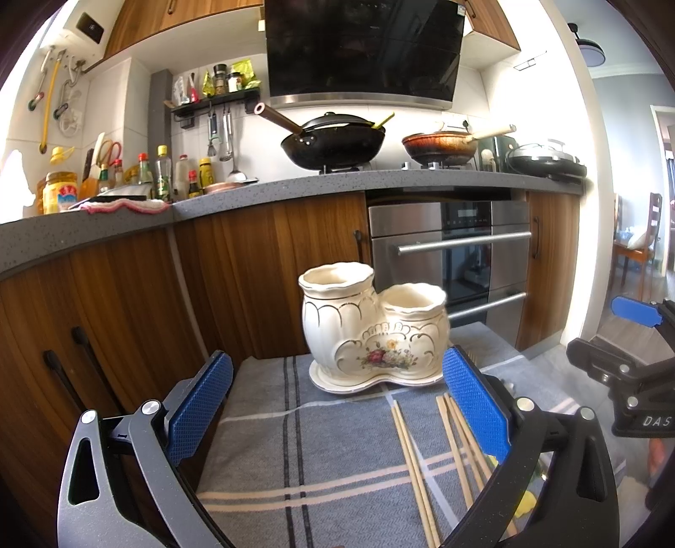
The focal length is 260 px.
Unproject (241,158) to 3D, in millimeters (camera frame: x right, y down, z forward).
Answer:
(-422, -526, 1002)

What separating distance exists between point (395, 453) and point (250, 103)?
1.248m

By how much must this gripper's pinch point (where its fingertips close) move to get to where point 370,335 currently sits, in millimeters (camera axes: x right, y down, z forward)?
(36, 27, 143)

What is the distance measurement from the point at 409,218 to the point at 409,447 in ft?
1.735

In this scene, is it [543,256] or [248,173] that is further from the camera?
[248,173]

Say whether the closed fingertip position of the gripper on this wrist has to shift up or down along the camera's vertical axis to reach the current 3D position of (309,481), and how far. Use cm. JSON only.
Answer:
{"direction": "down", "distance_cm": 15.7}

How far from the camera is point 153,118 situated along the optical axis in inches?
30.28

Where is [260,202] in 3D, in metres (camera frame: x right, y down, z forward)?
(-0.166, -0.161, 0.523)

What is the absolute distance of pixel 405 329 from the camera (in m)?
0.269

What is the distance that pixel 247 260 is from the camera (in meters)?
0.580

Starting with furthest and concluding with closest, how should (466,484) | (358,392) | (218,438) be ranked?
1. (358,392)
2. (218,438)
3. (466,484)

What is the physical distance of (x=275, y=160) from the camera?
1036 mm

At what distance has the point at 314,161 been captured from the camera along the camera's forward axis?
76.6 centimetres

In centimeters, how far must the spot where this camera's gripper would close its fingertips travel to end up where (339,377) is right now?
18.7

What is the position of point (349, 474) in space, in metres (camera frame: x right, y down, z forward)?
(0.012, 0.186, 0.195)

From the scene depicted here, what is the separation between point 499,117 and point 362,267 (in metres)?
1.492

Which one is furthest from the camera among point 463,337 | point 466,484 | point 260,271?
point 260,271

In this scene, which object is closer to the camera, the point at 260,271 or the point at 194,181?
the point at 260,271

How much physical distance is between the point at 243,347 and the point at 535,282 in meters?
1.018

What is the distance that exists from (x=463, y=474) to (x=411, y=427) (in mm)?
86

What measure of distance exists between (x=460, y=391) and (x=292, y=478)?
0.204 m

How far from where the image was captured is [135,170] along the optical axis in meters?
0.661

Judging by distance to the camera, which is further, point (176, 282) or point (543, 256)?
point (543, 256)

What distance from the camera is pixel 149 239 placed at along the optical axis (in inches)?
16.70

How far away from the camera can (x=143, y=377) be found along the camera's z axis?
1.056ft

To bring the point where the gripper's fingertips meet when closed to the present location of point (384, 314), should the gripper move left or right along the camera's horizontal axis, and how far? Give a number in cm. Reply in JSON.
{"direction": "right", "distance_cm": 5.2}

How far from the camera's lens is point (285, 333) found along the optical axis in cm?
64.7
